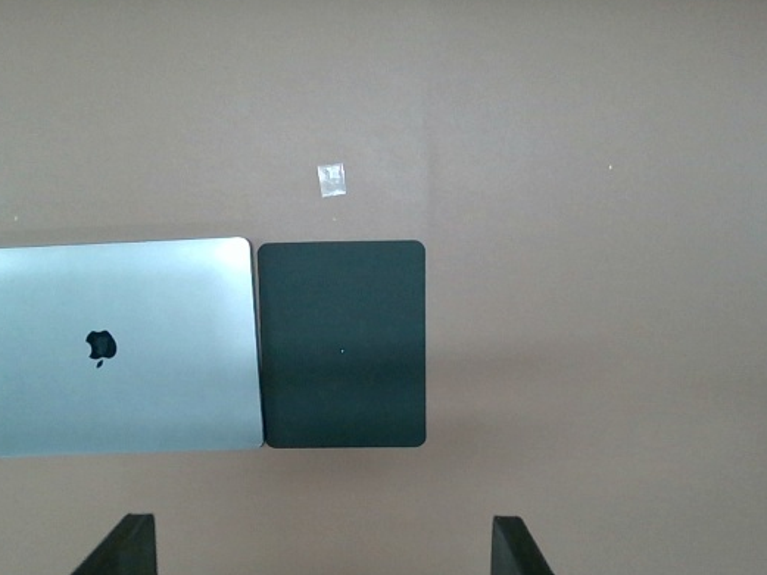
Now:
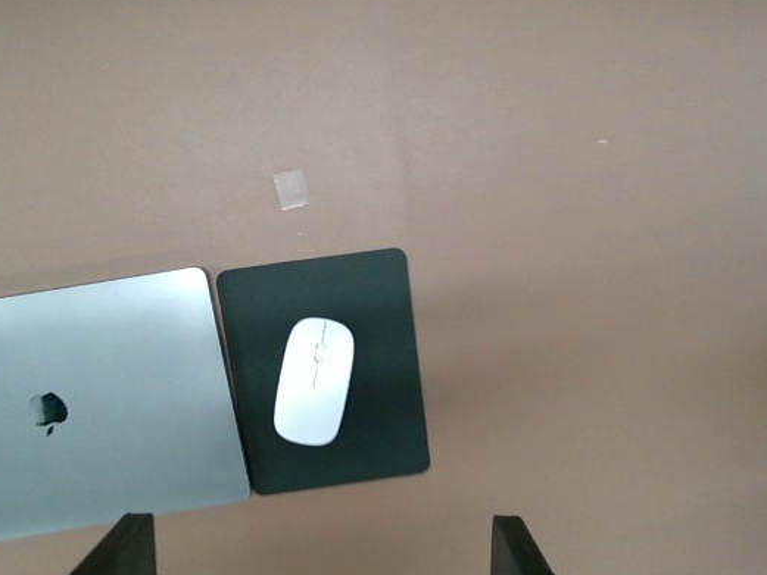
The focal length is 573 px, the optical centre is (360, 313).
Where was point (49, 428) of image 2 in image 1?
[99, 362]
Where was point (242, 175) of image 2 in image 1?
[291, 163]
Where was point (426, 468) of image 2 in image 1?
[421, 443]
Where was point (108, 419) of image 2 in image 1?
[149, 361]
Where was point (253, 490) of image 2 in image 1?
[266, 441]
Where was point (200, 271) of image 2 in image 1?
[245, 241]
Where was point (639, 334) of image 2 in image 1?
[629, 345]
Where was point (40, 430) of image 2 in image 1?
[91, 362]
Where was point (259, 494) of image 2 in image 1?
[270, 446]
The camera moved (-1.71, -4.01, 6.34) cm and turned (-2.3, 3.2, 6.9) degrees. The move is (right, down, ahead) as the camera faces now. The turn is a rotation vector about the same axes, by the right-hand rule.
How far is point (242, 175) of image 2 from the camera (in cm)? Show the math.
In image 1: (291, 163)
Lens distortion: small
Corrected for the turn = (291, 163) rotated by (2.3, -3.2, -6.9) degrees = (238, 148)
Parallax in y = 148 - 175 = -27 px
Pixels from centre = 148 - 313 = -165 px
Depth = (focal length * move down - pixels from centre * move ahead) / parallax = (573 * (-4.01) - (-165) * 6.34) / (-27) = (-2297.73 - (-1046.1)) / (-27) = -1251.63 / (-27) = 46.4 cm
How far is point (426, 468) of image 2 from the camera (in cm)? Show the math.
In image 1: (421, 443)
Lens distortion: small
Corrected for the turn = (421, 443) rotated by (2.3, -3.2, -6.9) degrees = (402, 412)
Parallax in y = 412 - 468 = -56 px
Pixels from centre = 412 - 313 = 99 px
Depth = (focal length * move down - pixels from centre * move ahead) / parallax = (573 * (-4.01) - 99 * 6.34) / (-56) = (-2297.73 - 627.66) / (-56) = -2925.39 / (-56) = 52.2 cm
